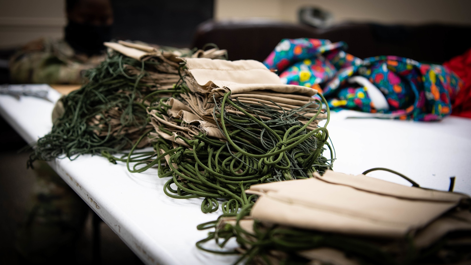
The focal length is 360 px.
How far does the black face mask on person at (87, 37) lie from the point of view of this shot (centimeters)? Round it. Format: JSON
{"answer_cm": 123}
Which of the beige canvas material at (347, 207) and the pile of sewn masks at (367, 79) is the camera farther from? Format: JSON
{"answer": "pile of sewn masks"}
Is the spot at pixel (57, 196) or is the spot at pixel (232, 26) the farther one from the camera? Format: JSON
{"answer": "spot at pixel (232, 26)"}
